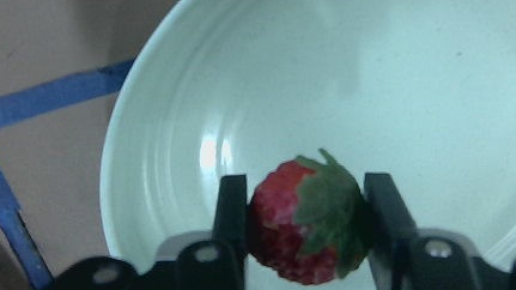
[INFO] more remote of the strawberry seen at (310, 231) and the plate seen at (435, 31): The plate.
